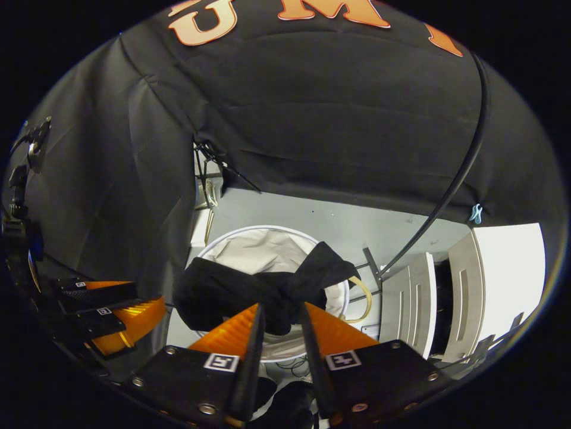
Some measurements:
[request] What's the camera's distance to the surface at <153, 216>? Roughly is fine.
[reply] The surface at <153, 216> sits about 0.82m away.
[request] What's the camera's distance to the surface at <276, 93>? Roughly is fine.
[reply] The surface at <276, 93> sits about 0.63m away.
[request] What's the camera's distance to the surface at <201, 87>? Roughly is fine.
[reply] The surface at <201, 87> sits about 0.62m away.
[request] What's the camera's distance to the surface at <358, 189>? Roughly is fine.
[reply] The surface at <358, 189> sits about 1.06m away.
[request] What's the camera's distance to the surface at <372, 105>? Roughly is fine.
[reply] The surface at <372, 105> sits about 0.58m away.
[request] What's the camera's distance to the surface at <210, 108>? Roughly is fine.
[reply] The surface at <210, 108> sits about 0.74m away.
